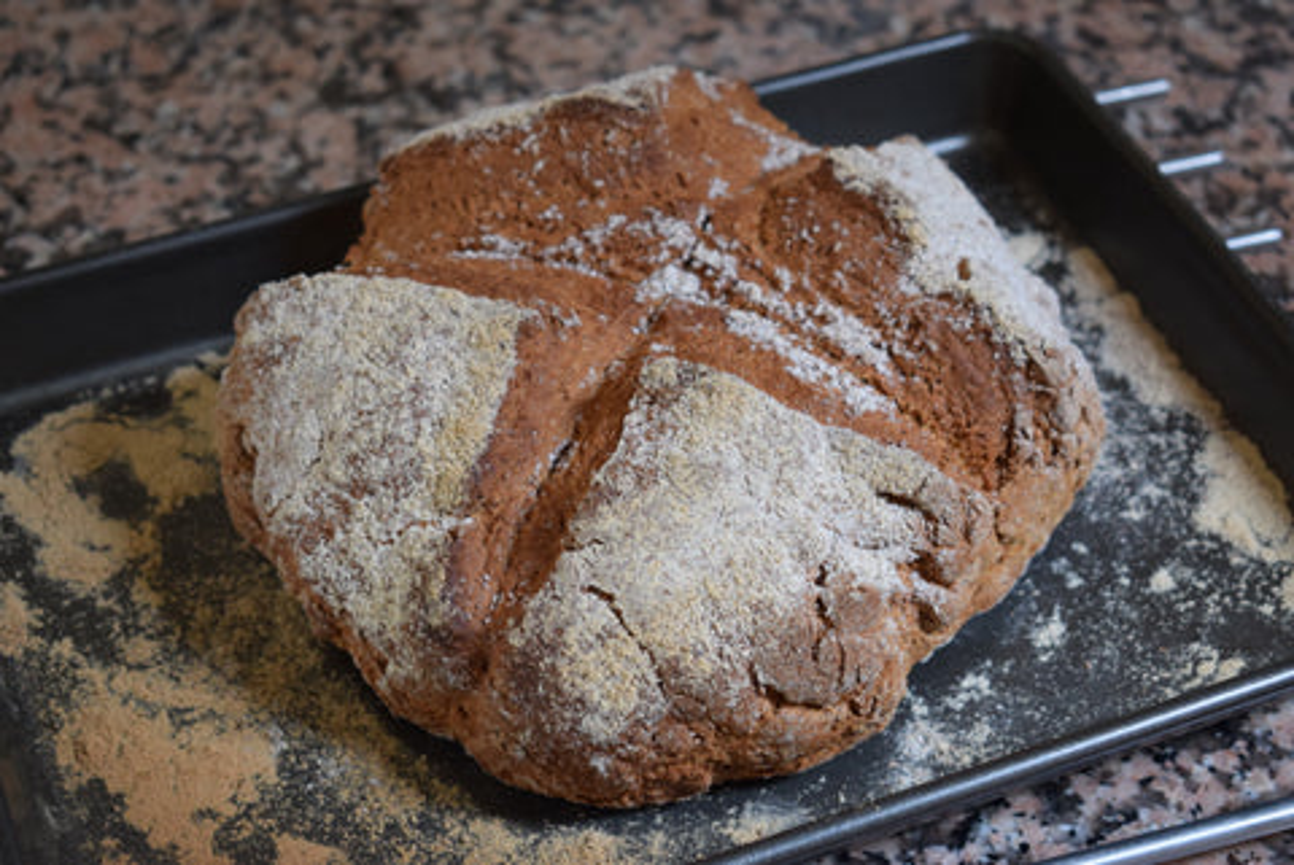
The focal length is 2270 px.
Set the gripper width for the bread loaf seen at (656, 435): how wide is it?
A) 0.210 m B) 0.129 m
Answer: A)
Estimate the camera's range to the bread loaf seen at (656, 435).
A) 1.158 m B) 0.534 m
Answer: B)
